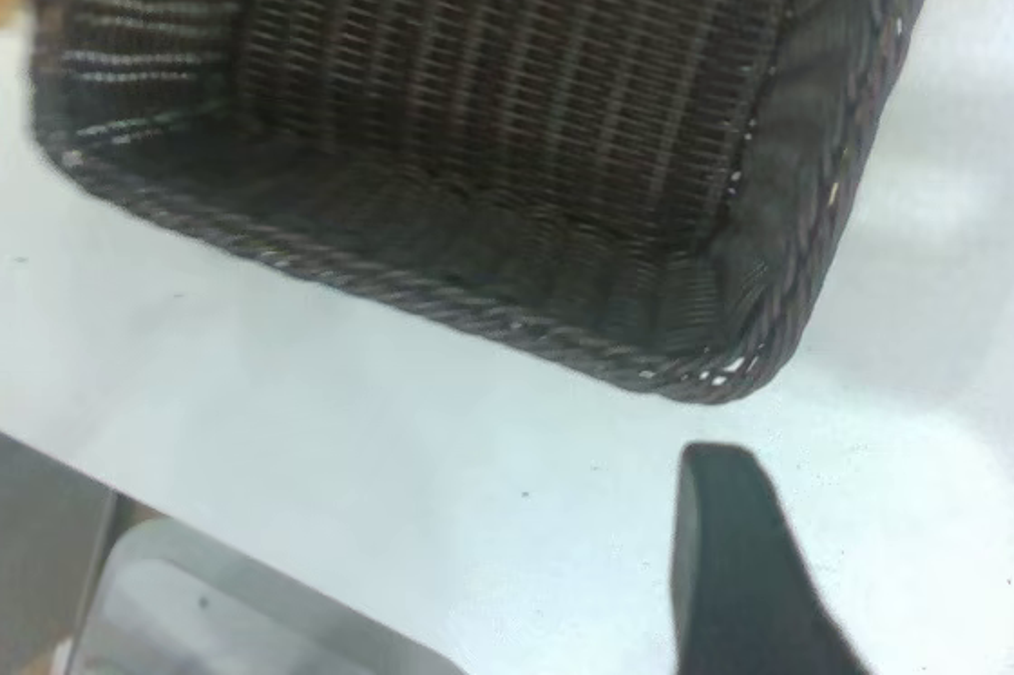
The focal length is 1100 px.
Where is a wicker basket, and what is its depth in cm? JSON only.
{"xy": [482, 98], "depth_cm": 45.5}
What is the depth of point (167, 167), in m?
0.42
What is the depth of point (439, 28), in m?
0.46
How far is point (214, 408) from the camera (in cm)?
52.8
